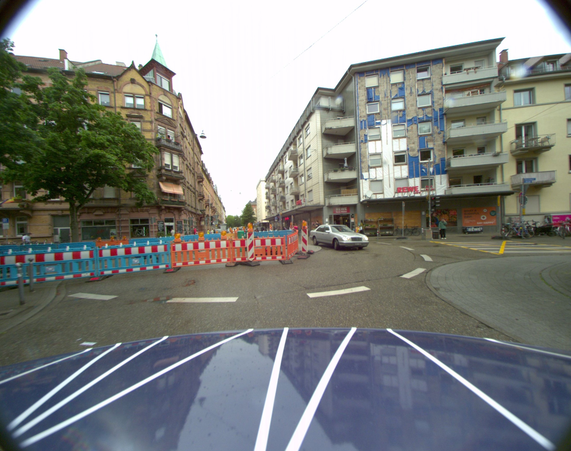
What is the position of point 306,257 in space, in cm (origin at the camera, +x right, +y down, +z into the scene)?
(95, 138, 936)

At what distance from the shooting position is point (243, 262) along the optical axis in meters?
7.98

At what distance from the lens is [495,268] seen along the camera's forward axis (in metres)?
6.69

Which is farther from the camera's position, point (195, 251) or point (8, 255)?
point (8, 255)

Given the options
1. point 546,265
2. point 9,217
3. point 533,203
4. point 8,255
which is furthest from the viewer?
point 9,217

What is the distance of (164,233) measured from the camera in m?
23.1

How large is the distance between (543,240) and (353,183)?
47.0 ft

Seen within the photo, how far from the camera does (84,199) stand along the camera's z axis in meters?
17.1

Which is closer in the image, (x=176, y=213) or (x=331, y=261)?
(x=331, y=261)

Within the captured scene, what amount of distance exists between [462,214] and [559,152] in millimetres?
9419

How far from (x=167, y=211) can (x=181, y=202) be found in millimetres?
1883

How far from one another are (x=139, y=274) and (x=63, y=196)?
60.4 feet

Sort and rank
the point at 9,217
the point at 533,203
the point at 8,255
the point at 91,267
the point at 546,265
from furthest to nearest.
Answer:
the point at 9,217 → the point at 533,203 → the point at 8,255 → the point at 91,267 → the point at 546,265

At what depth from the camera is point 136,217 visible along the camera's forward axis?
22.6m

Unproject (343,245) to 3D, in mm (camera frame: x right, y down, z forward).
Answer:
(3132, 975, 11076)

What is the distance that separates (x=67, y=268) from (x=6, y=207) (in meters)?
19.4

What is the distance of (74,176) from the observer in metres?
15.5

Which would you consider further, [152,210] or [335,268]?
[152,210]

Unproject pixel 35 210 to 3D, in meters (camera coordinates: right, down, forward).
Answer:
(-25.67, -1.77, 20.49)

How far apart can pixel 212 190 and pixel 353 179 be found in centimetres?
5211

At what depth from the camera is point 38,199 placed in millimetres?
16663

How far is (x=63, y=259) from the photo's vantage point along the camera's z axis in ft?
20.5

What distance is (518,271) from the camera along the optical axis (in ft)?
19.8
